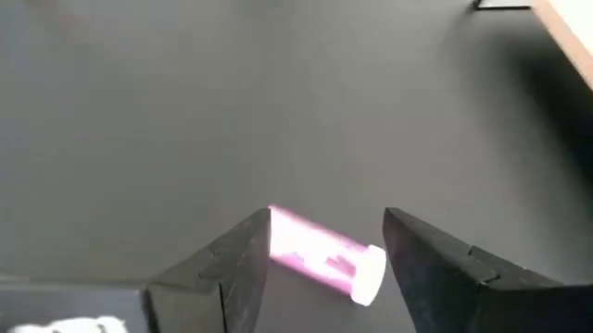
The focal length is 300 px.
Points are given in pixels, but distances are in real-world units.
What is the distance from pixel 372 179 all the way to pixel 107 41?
0.20m

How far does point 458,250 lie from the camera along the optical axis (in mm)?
71

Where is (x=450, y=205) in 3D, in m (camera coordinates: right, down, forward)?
(0.096, 0.024, 0.187)

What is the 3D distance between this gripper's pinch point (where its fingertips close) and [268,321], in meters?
0.07

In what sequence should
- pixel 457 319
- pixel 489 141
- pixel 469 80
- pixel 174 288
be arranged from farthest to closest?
pixel 469 80 > pixel 489 141 > pixel 457 319 > pixel 174 288

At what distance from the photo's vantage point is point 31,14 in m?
0.20

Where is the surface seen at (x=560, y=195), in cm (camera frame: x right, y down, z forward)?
(18.0, 1.9, 20.3)

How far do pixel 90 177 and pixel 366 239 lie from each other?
156 mm

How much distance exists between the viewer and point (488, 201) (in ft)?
0.63

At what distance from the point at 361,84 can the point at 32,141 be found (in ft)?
0.67

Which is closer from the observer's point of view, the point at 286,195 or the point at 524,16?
the point at 286,195

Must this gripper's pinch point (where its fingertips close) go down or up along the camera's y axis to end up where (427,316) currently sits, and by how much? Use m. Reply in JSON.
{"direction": "down", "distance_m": 0.020}

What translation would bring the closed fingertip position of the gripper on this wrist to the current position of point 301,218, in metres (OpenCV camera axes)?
(-0.008, 0.010, 0.060)

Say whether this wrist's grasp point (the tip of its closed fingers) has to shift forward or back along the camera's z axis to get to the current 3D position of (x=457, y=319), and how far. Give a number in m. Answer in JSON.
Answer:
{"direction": "back", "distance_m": 0.044}

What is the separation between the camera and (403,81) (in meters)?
0.22

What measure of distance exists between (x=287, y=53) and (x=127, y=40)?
0.360 ft

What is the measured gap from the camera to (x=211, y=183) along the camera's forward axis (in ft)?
0.56

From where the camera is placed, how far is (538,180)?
0.21 metres

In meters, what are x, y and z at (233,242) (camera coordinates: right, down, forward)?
(-0.016, 0.019, 0.075)

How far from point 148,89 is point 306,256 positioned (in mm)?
142

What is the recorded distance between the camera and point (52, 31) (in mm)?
195

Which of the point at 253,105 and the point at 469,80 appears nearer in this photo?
the point at 253,105

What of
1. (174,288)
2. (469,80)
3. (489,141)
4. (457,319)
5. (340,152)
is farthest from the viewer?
(469,80)

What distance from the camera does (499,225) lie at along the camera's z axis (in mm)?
186

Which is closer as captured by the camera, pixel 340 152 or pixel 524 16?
pixel 340 152

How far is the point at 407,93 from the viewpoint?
220 millimetres

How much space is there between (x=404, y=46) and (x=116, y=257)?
0.24 m
